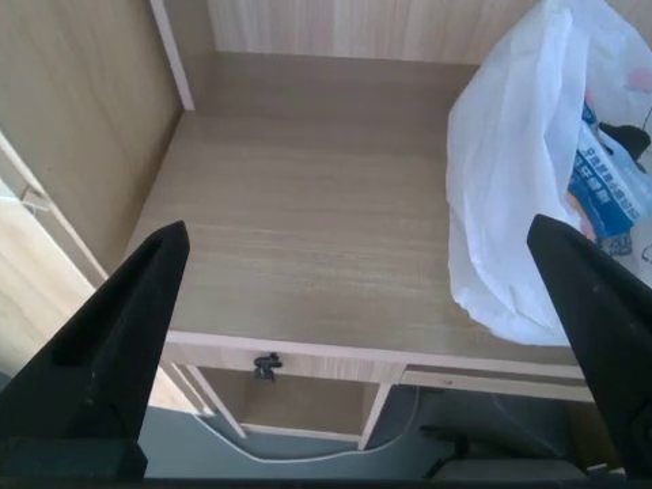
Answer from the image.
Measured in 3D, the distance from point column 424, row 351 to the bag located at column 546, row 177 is 18.0 centimetres.
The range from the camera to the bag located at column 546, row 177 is 34.1 centimetres.
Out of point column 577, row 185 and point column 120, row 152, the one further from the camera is point column 120, row 152.
